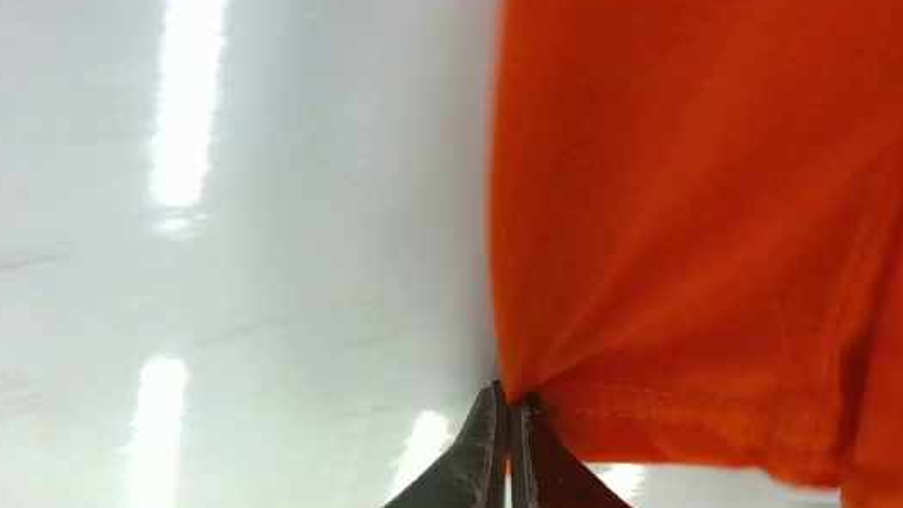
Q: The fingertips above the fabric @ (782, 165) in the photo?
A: no
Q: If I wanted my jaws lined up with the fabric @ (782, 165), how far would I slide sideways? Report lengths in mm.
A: right 52
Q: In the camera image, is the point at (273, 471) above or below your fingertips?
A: below
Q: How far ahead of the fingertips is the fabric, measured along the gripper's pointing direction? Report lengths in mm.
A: 22
